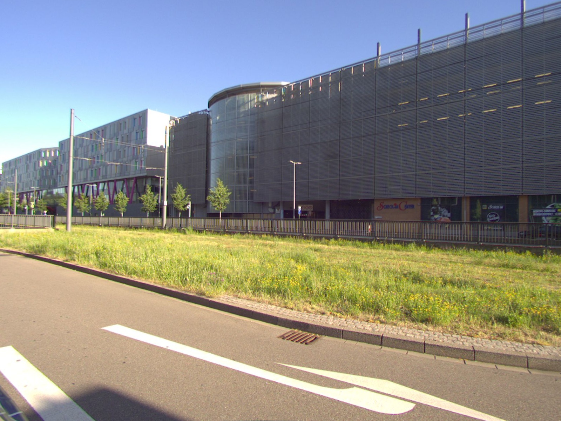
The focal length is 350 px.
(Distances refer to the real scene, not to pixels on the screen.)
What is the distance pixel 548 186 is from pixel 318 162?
27486mm

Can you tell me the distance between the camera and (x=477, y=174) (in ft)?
131

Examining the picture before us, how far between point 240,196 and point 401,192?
27.4 meters

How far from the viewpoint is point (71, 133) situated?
25807mm

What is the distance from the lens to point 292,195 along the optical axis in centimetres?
5596

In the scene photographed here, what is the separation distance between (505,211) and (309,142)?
27.1 meters

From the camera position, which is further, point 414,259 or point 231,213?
point 231,213

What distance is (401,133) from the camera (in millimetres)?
45588

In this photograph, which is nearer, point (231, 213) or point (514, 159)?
point (514, 159)

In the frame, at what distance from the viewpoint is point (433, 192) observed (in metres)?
43.0

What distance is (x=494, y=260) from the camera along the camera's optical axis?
47.0 feet

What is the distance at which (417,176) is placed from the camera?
44059mm

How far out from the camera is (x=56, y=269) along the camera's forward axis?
981 cm

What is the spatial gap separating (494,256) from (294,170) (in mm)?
42369

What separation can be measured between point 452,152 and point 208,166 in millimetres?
45252

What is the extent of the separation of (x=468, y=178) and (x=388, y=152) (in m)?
10.0

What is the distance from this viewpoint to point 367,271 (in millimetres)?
9526

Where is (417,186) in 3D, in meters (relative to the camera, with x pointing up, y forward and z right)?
(2.95, 44.13, 16.91)

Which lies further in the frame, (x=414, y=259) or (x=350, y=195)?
(x=350, y=195)

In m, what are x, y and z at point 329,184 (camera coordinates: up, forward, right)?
(3.69, 52.10, 7.15)

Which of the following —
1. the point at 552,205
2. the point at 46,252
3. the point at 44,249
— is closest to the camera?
the point at 46,252

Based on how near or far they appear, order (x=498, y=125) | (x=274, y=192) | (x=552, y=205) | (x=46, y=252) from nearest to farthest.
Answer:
(x=46, y=252) → (x=552, y=205) → (x=498, y=125) → (x=274, y=192)

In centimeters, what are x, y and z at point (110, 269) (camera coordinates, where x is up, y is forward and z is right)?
(-154, 917, -454)
